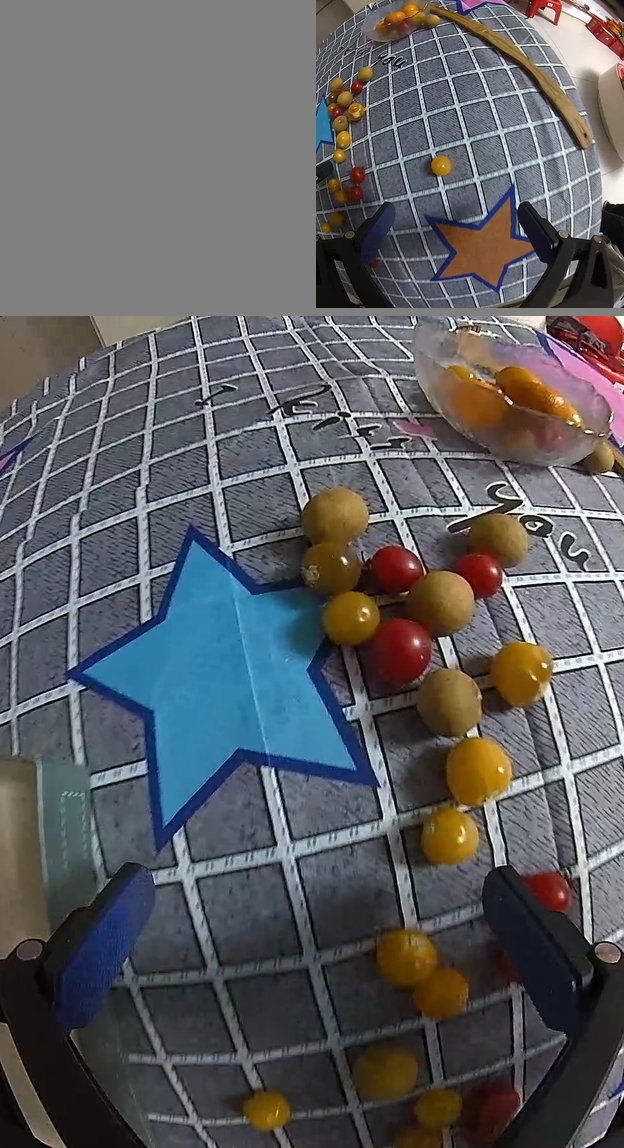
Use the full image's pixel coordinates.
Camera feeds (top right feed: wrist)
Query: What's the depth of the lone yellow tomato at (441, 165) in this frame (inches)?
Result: roughly 5.7 inches
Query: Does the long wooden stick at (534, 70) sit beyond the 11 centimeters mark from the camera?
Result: yes
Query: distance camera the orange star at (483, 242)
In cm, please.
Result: roughly 15.0 centimeters
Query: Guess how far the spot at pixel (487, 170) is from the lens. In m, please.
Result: roughly 0.159 meters
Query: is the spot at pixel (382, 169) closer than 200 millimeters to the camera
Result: yes
